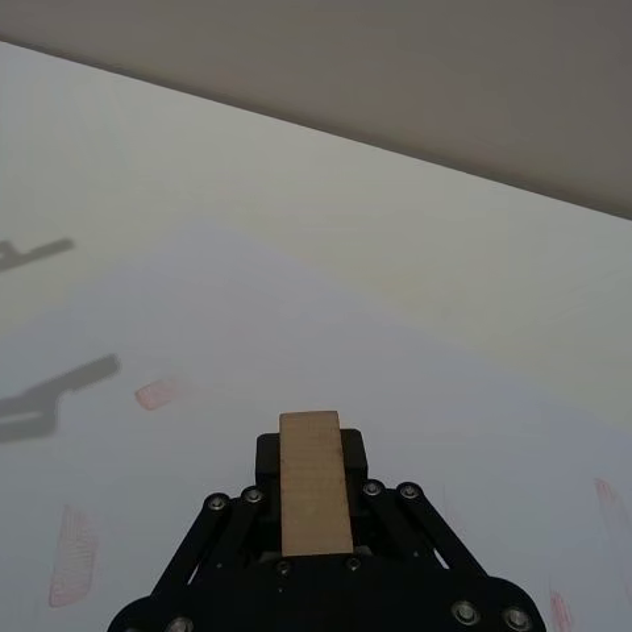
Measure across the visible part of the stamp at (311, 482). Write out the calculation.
Actual span ≈ 1.9 cm
Edges: (281, 484), (346, 481)
Span in pixels = √((346 - 281)² + (484 - 481)²) = 65 px
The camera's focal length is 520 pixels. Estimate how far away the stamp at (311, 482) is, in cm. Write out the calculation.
Depth = focal length × actual span / span in pixels = 520 × 1.9 / 65 = 15.2 cm
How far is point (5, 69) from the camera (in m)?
0.398
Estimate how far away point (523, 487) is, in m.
0.175
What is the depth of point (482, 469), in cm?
18.0
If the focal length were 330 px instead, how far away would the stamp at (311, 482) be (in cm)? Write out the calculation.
Depth = focal length × actual span / span in pixels = 330 × 1.9 / 65 = 9.6 cm
